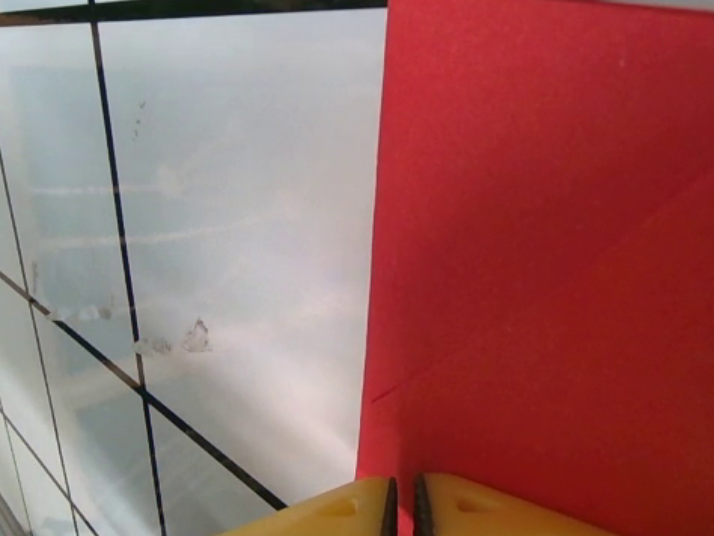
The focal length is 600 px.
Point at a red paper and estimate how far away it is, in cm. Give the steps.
Location: (625, 288)
Opposite edges: (615, 531), (650, 10)
Apparent size = √((650 − 615)² + (531 − 10)²) = 522 px
Physical size ≈ 5.7 cm
Distance = focal length × physical size / apparent size = 600 × 5.7 / 522 = 6.6 cm
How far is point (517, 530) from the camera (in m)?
0.070
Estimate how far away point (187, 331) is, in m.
0.140
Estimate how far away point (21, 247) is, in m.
0.224
